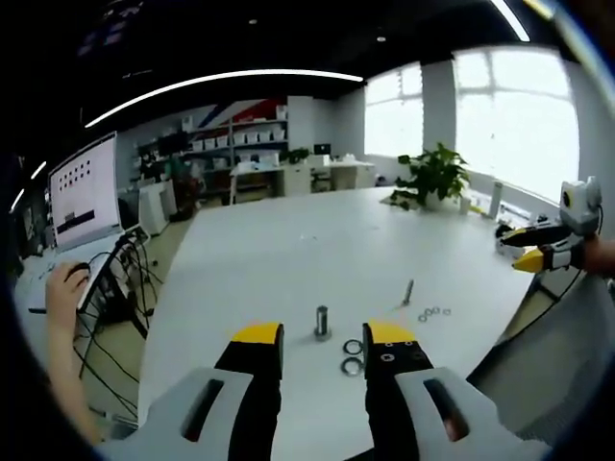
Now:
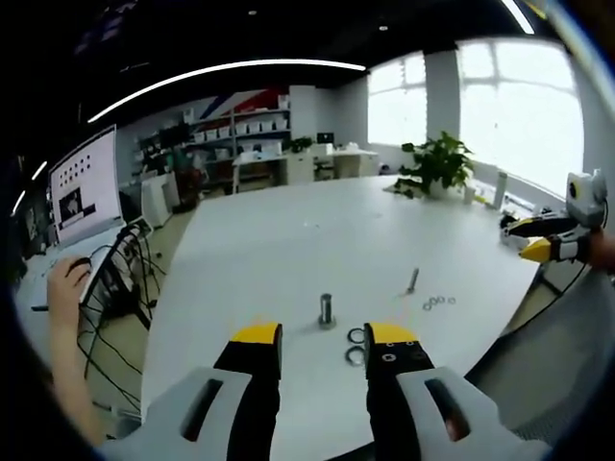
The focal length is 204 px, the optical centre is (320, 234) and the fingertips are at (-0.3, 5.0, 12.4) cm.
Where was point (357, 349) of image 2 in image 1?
[353, 360]
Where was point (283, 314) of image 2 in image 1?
[282, 319]
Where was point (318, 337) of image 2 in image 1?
[314, 348]
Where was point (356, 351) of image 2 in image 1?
[352, 361]
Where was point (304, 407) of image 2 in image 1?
[302, 415]
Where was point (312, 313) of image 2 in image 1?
[308, 325]
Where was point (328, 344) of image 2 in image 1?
[324, 355]
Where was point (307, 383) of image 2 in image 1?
[306, 391]
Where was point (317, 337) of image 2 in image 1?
[314, 348]
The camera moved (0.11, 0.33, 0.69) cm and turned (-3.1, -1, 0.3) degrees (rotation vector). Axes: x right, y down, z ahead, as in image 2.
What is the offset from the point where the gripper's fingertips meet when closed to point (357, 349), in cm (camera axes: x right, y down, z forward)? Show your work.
In image 1: (353, 360)
Lens distortion: too large to triangulate
Depth by eye ≈ 28.3 cm
Right of the camera ≈ 5.9 cm
Down from the camera ≈ 18.3 cm
From the fingertips = (right, down, depth) − fingertips = (5.9, 18.3, 28.3) − (-0.3, 5.0, 12.4) = (6.2, 13.3, 15.9) cm
Between the fingers? no
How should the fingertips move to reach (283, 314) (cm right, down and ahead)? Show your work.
In image 1: (282, 319)
Lens distortion: small
Corrected for the turn = (282, 319) rotated by (3.1, 1, -0.3) degrees = (287, 306)
Disparity in y = 306 − 314 = -8 px, too small to triangulate
Depth by eye ≈ 35.4 cm
Right of the camera ≈ -6.8 cm
Down from the camera ≈ 15.0 cm
From the fingertips = (right, down, depth) − fingertips = (-6.8, 15.0, 35.4) − (-0.3, 5.0, 12.4) = (-6.5, 10.0, 23.0) cm
Between the fingers? no
